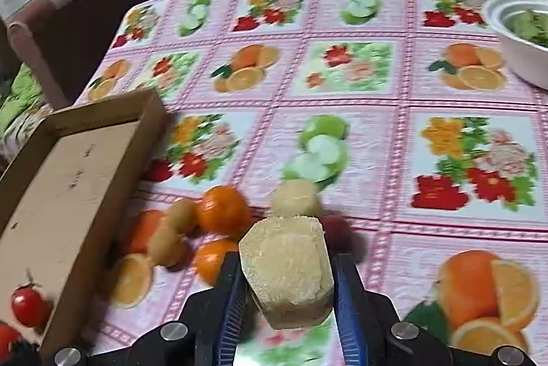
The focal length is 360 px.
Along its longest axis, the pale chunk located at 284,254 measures four centimetres.
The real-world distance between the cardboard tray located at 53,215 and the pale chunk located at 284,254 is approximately thirty-two centimetres.
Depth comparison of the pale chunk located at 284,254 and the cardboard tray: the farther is the cardboard tray.
